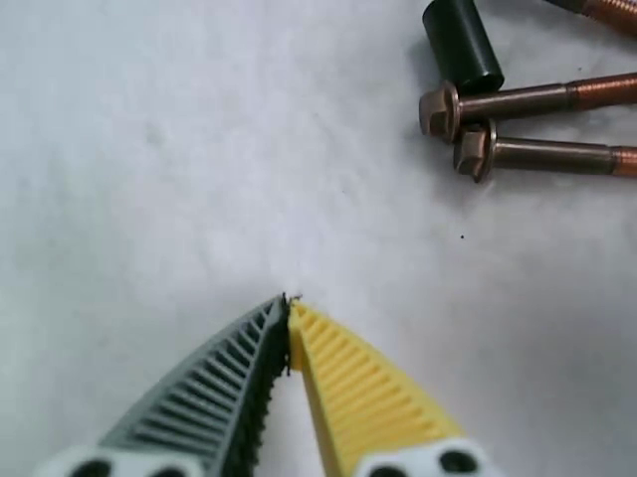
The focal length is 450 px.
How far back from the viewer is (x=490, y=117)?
146 millimetres

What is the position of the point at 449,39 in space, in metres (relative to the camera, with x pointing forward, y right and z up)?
(0.148, 0.042, 0.066)

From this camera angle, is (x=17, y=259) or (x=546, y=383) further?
(x=17, y=259)

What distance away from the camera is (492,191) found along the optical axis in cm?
14.8

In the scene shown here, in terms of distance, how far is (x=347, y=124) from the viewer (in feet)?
0.527

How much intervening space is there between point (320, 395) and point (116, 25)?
173 millimetres

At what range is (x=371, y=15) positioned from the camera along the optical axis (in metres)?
0.169

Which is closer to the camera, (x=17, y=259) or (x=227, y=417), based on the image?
(x=227, y=417)

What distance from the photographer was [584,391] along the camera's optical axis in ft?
0.434

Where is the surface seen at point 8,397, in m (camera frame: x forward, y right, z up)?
(0.157, -0.109, -0.056)

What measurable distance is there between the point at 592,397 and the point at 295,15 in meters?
0.166

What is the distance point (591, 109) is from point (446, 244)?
6.5cm

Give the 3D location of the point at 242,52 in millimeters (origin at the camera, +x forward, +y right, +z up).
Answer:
(174, -30, 72)

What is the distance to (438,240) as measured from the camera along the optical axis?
147mm

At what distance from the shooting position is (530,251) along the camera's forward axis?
14.3cm

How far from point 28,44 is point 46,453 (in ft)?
0.537

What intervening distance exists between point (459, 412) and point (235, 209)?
0.099 meters

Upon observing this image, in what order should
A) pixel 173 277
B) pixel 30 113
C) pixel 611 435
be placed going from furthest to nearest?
pixel 30 113, pixel 173 277, pixel 611 435

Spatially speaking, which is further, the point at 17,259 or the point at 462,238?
the point at 17,259

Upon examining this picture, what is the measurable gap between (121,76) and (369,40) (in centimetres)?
9.9

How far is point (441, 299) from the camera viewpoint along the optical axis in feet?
0.471

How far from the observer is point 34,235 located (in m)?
0.170

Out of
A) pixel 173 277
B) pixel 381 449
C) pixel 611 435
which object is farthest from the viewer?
pixel 173 277
